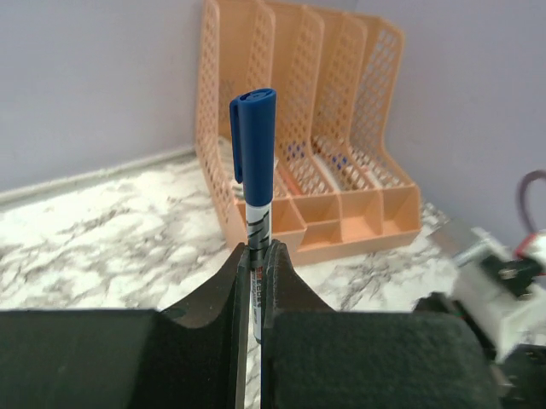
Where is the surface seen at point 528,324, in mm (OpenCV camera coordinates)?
(145, 66, 190)

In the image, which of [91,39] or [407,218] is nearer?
[91,39]

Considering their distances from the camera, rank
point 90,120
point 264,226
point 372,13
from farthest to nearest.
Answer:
point 372,13
point 90,120
point 264,226

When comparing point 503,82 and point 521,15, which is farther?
point 503,82

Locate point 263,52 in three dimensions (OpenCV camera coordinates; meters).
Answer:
(-0.020, -0.239, 0.509)

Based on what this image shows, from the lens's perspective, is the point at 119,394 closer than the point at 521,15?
Yes

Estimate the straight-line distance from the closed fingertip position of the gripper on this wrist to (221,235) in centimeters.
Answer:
37.7

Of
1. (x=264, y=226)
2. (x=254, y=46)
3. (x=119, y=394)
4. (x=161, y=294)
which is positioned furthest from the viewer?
(x=254, y=46)

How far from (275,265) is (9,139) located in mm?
506

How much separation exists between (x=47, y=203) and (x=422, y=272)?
0.598m

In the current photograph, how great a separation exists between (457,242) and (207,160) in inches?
17.59

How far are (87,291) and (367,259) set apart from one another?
1.339 feet

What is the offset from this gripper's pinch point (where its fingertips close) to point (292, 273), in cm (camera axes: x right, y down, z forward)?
(1.2, 0.2, -4.3)

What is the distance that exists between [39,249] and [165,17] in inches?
14.35

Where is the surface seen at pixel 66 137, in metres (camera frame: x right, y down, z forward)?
(-0.316, -0.107, 0.498)

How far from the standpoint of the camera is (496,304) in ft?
0.626

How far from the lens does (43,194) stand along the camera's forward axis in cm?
50.1

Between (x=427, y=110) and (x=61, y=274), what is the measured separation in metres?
0.693

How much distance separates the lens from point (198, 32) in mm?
525

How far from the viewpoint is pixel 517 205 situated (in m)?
0.611

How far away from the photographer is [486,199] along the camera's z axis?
64.6 centimetres

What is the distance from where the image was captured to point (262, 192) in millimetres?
123

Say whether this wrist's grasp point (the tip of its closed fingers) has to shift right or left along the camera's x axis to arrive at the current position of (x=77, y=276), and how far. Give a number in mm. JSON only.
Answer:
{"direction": "left", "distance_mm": 244}

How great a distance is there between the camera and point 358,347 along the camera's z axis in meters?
0.032

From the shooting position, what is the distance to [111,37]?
44.8cm

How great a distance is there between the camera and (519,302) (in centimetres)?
18.5

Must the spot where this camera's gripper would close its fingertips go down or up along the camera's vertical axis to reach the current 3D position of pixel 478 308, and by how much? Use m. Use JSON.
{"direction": "down", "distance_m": 0.042}
